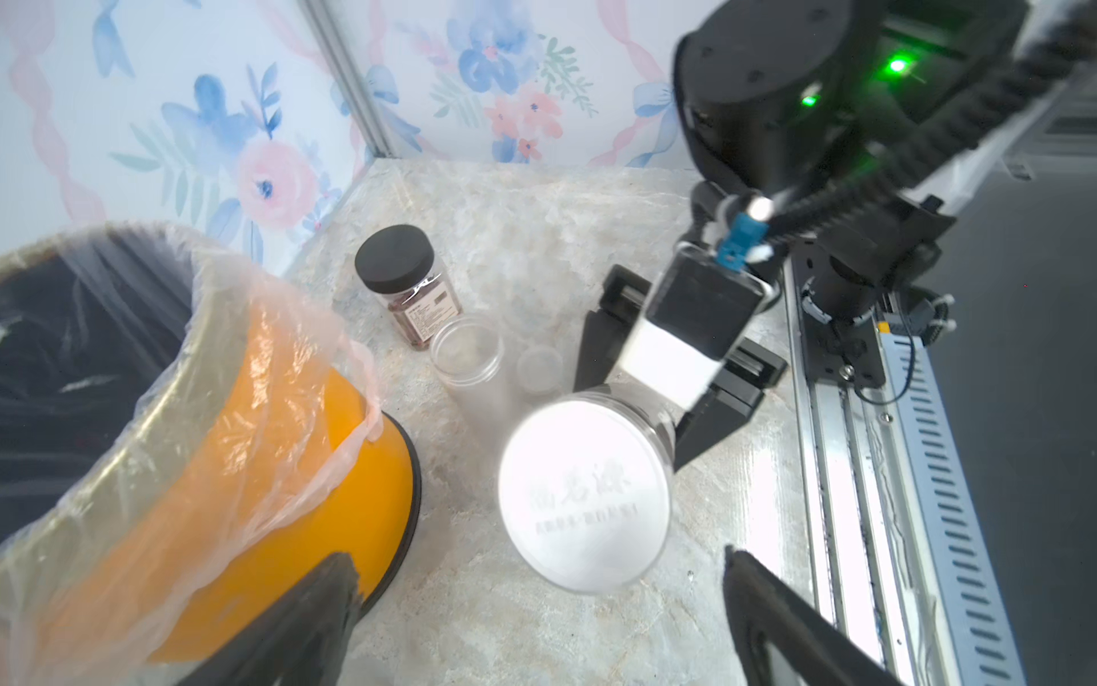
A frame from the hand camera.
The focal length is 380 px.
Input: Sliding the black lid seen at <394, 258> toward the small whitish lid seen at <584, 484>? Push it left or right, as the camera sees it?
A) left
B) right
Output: B)
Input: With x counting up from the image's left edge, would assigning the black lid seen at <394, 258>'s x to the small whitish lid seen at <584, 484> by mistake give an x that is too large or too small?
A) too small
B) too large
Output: A)
